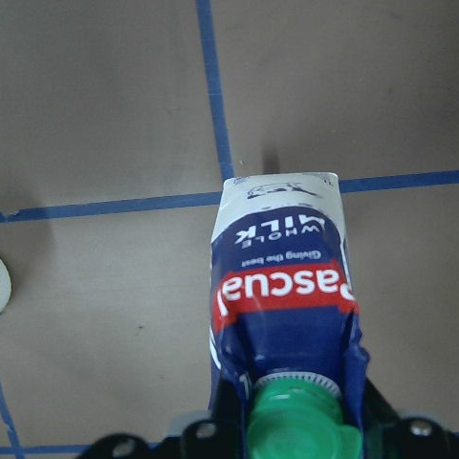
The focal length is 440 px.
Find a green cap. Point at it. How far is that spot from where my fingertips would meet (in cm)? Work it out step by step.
Where the fingertips would meet: pixel (291, 389), depth ≈ 16.0 cm
Green cap: pixel (296, 421), depth ≈ 12.3 cm
Ahead = object depth − fingertip depth = 12.3 − 16.0 = -3.7 cm
Right of the fingertips ≈ -0.1 cm
Down from the fingertips ≈ -0.4 cm
Distance = √(ahead² + right² + down²) = √((-3.7)² + (-0.1)² + (-0.4)²) = 3.7 cm
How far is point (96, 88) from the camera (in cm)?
32.4
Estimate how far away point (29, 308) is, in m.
0.39
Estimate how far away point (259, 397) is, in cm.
12.9
